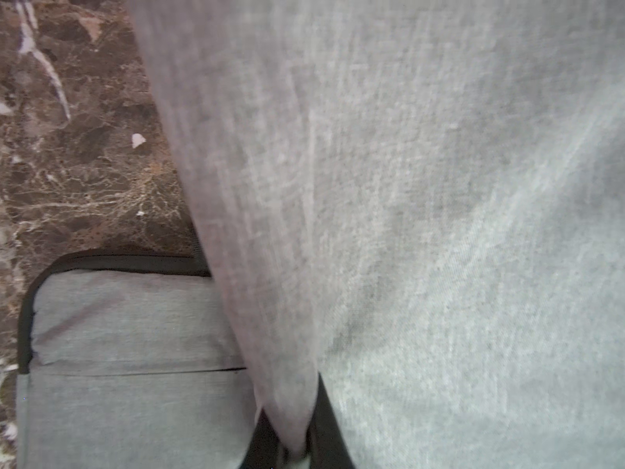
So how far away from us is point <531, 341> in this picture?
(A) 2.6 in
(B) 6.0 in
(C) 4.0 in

C

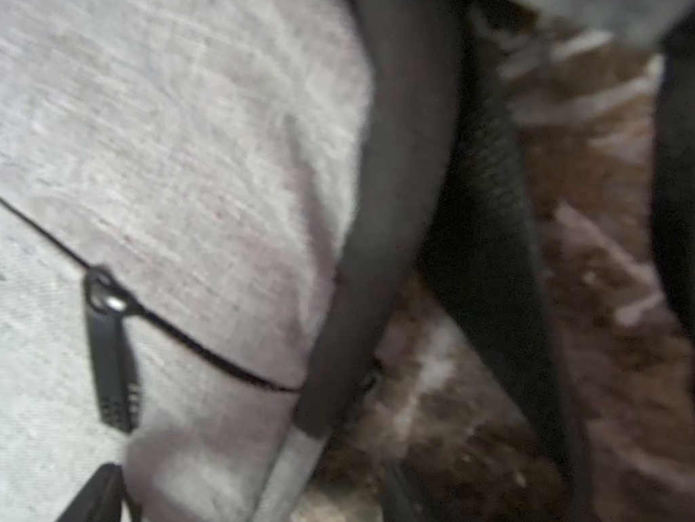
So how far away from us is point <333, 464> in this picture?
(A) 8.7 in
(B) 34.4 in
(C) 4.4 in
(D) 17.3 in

C

